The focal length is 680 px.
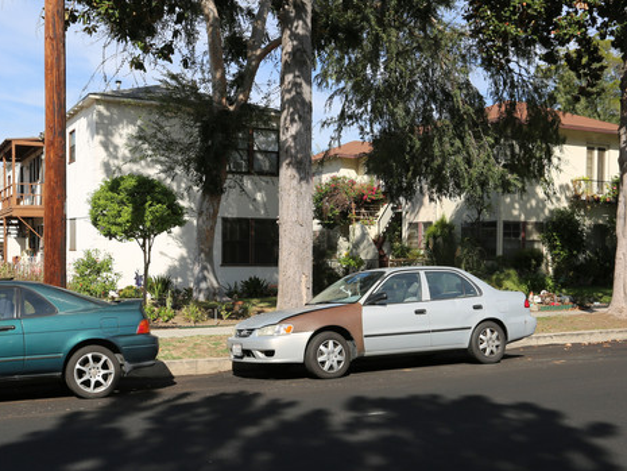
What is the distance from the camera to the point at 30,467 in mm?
5249

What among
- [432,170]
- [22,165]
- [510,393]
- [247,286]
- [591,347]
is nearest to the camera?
[510,393]

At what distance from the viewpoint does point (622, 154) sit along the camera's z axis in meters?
17.2

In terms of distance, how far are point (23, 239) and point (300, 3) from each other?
82.5 feet

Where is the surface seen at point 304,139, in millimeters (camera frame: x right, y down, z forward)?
(-181, -1820, 12952)

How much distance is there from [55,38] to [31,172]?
2289 cm

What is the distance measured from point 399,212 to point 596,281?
8.93 meters

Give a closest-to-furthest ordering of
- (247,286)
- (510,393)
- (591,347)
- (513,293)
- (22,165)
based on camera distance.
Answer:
1. (510,393)
2. (513,293)
3. (591,347)
4. (247,286)
5. (22,165)

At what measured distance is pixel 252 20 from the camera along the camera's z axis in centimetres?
2037

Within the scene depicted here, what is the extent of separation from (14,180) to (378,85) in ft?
52.5

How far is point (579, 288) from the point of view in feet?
88.9

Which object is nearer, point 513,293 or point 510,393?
point 510,393

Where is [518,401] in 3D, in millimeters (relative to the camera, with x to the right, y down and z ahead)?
(2277, 1844, 7612)

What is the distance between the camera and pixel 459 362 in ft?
36.0

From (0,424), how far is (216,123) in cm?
1227

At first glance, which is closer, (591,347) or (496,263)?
(591,347)

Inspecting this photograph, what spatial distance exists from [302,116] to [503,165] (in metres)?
8.86

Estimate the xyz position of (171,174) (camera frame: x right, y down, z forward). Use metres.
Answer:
(-4.63, -1.98, 22.17)

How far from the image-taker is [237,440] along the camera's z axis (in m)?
6.02

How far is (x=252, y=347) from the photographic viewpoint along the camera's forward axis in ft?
30.3

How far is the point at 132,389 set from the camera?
29.6 ft

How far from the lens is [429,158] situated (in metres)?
18.7
